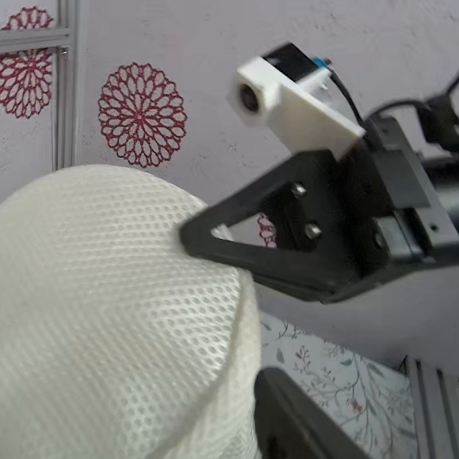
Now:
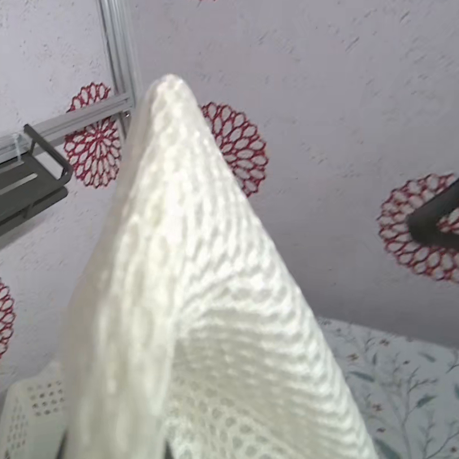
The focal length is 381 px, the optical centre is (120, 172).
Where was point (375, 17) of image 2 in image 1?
[308, 29]
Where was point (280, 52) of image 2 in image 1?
[222, 34]
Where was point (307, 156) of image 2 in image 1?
[220, 138]
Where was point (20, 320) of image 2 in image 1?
out of view
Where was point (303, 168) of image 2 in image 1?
[215, 148]
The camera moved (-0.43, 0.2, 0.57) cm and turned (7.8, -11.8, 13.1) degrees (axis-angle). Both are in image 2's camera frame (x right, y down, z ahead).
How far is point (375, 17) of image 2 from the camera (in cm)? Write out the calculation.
Match in image 1: (308, 29)
Lens distortion: small, but non-square pixels can throw off triangulation
Depth ≈ 54.5 cm
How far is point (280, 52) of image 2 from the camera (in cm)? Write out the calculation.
Match in image 1: (222, 34)
Lens distortion: small, but non-square pixels can throw off triangulation
Depth ≈ 63.7 cm
